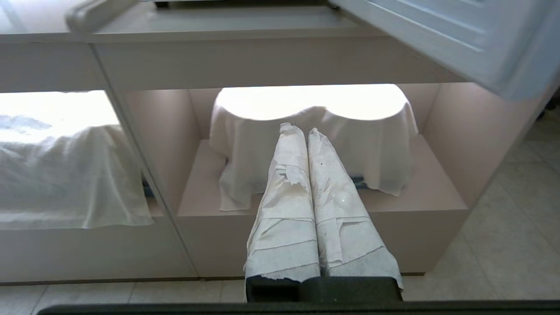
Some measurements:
Point (145, 237) and point (432, 228): distance (cm)?
86.3 centimeters.
Can you estimate how far point (91, 290) is from point (447, 139) (cm)?
134.3 centimeters.
quick check: point (91, 290) or point (432, 228) closer to cam?
Point (432, 228).
Compute the norm of the vector from point (57, 169) to point (215, 34). In cm, please.
63.1 centimeters.
Assess if point (215, 34) is at a larger distance from the camera than point (447, 139). Return a boolean.
False
Could you estimate how far point (199, 29) is from the camera (cm)?
45.5 centimeters.
